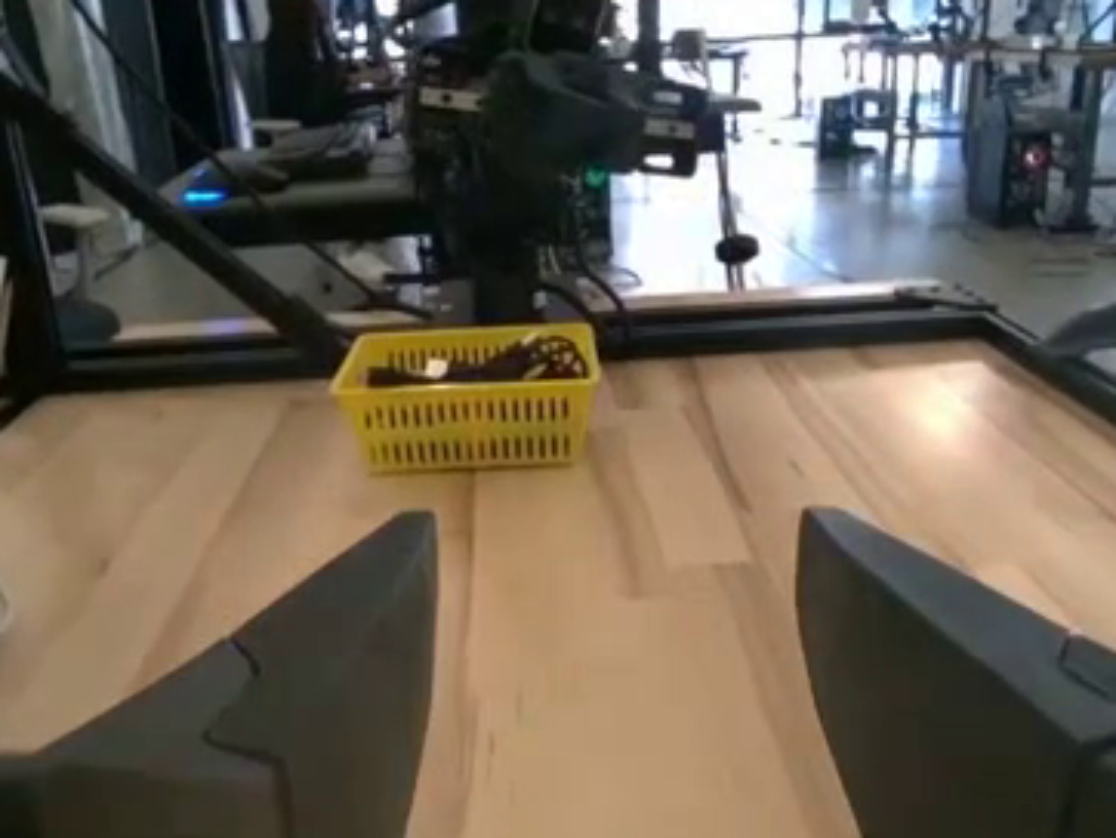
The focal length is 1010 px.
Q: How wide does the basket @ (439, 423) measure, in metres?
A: 0.142
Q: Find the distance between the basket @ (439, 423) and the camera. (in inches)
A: 22.6
